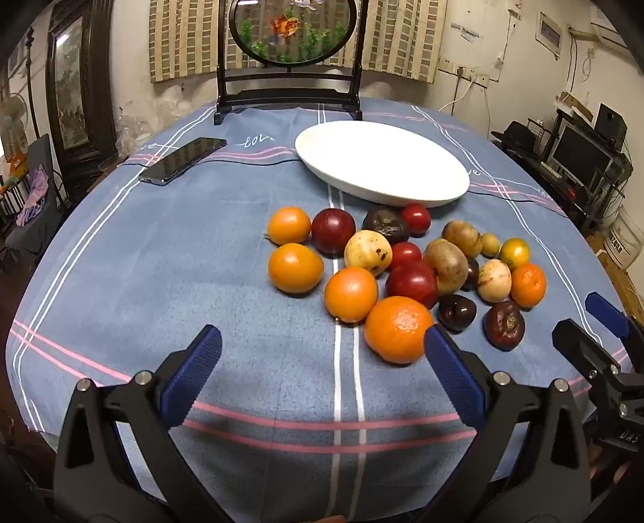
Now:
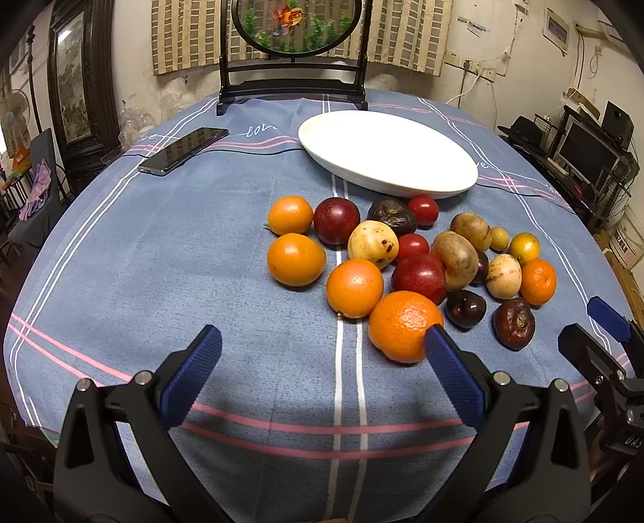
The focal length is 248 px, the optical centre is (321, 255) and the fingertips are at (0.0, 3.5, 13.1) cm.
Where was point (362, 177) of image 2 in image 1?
[357, 188]
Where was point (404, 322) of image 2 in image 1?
[398, 325]
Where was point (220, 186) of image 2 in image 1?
[219, 196]
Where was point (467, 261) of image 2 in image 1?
[457, 267]
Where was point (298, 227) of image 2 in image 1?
[296, 237]
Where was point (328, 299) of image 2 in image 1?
[326, 305]
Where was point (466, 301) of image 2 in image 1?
[457, 305]
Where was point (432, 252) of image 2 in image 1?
[424, 259]
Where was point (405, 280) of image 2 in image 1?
[399, 286]
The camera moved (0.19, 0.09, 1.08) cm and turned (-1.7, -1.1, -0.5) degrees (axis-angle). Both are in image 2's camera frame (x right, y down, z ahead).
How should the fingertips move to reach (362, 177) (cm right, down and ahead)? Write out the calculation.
Same point in image 1: (357, 188)
Lens distortion: small
Without the rotation = (357, 188) rotated by (1.7, 1.1, 0.5) degrees = (363, 180)
Parallax in y = 180 - 177 = 3 px, too small to triangulate
Depth by eye ≈ 23.6 cm
Right of the camera ≈ 4.0 cm
Down from the camera ≈ -7.7 cm
From the fingertips = (right, down, depth) - fingertips = (4.0, -7.7, 23.6) - (0.0, 3.5, 13.1) = (4.0, -11.2, 10.5) cm
If I closed now, would that point be between the fingertips? no
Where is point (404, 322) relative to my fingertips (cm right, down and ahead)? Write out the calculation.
Same point in image 1: (398, 325)
Lens distortion: small
Without the rotation = (398, 325) rotated by (1.7, 1.1, 0.5) degrees = (402, 318)
Parallax in y = 318 - 322 = -4 px, too small to triangulate
Depth by eye ≈ 12.4 cm
Right of the camera ≈ 4.4 cm
Down from the camera ≈ 3.6 cm
From the fingertips = (right, down, depth) - fingertips = (4.4, 3.6, 12.4) - (0.0, 3.5, 13.1) = (4.4, 0.1, -0.7) cm
If I closed now, would that point be between the fingertips? maybe
